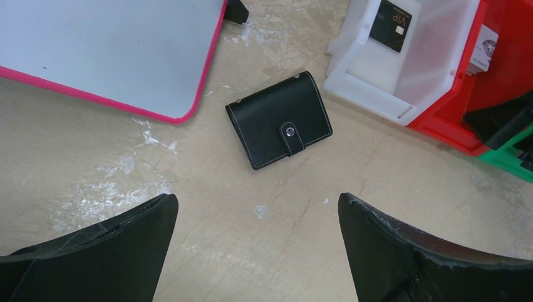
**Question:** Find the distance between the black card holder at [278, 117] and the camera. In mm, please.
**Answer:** About 298 mm.

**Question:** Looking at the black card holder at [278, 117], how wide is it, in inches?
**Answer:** About 4.1 in.

